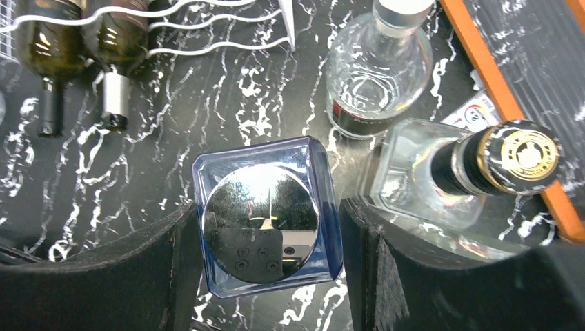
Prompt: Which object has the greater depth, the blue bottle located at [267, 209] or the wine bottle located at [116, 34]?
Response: It would be the wine bottle.

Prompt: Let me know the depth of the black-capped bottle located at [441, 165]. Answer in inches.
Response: Roughly 5.9 in.

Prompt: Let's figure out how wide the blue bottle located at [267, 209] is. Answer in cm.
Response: It measures about 5.8 cm.

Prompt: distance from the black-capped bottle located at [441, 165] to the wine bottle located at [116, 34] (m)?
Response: Approximately 0.402 m.

